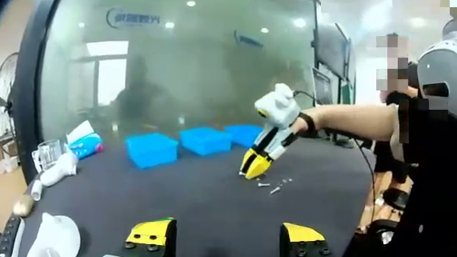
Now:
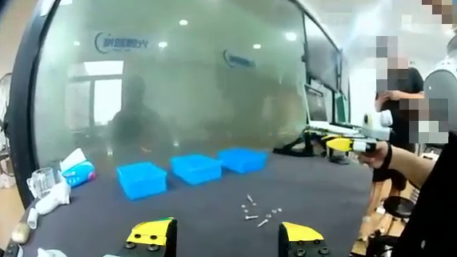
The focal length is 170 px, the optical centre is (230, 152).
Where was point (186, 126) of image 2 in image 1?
[194, 103]
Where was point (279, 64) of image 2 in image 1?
[287, 47]
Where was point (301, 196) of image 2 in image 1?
[309, 171]
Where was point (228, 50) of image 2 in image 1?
[238, 30]
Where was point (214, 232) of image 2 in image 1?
[227, 199]
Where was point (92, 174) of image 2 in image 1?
[99, 146]
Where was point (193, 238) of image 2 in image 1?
[205, 204]
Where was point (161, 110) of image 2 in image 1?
[169, 85]
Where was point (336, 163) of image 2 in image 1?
[341, 146]
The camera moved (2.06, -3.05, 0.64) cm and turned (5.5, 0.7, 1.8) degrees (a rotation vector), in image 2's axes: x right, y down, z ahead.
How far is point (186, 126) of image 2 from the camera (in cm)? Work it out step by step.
In image 1: (194, 103)
Lens distortion: small
Without the rotation = (194, 103) rotated by (-5.5, -0.7, -1.8) degrees = (191, 121)
Parallax in x = 191 - 186 = 5 px, too small to triangulate
Depth by eye ≈ 74.5 cm
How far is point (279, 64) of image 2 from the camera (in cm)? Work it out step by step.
In image 1: (287, 47)
Lens distortion: too large to triangulate
Depth by eye ≈ 107.5 cm
